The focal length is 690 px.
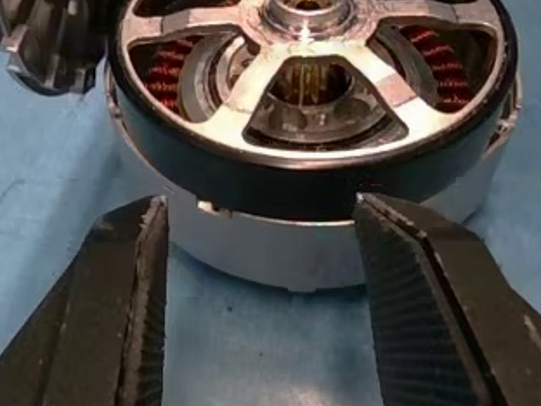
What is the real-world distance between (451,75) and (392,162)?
31mm

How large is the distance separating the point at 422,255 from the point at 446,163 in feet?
0.177

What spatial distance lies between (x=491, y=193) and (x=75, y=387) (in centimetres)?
13.7

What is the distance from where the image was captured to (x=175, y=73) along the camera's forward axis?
14.2 cm

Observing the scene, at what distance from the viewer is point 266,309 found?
0.503 feet

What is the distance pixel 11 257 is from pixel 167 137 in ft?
0.199

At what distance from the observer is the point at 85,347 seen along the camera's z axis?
0.064 m

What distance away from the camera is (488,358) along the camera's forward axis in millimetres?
66

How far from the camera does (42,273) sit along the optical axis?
0.518 ft

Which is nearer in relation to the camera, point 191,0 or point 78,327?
point 78,327

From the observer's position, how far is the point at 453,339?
0.227 feet

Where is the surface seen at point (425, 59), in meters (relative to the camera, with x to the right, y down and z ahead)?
(0.033, -0.030, 0.145)

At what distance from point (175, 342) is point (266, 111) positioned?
0.176 feet

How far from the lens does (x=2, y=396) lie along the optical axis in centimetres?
6.0

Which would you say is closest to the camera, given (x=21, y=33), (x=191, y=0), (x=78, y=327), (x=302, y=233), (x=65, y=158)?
(x=78, y=327)

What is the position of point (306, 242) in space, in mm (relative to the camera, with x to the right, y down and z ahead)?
(7, 7, 131)

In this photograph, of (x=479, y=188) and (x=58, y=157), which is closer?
(x=479, y=188)

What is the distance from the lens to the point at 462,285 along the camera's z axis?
0.073m

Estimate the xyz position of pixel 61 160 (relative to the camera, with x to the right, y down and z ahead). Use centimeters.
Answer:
(-5.7, -1.1, 18.0)

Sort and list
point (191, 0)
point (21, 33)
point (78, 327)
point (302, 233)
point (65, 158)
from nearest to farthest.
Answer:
point (78, 327), point (21, 33), point (302, 233), point (191, 0), point (65, 158)

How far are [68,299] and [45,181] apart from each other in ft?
0.372

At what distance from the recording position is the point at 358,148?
0.420 feet

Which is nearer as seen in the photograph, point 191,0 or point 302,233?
point 302,233
